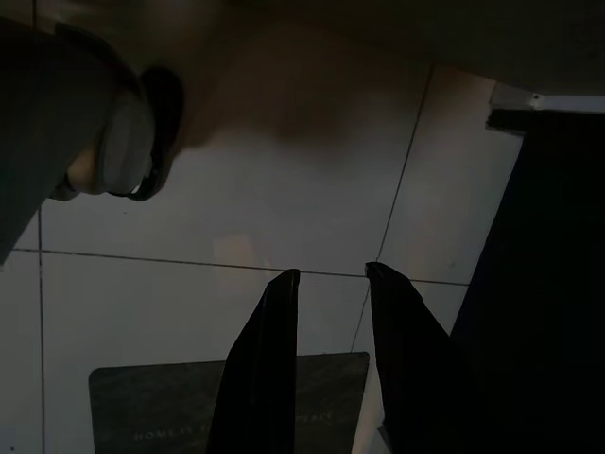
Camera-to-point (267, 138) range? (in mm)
Approx. 571 mm.
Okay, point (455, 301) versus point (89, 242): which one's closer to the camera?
Point (89, 242).
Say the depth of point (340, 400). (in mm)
Approx. 806 mm.
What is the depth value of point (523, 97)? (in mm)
Approx. 596 mm.
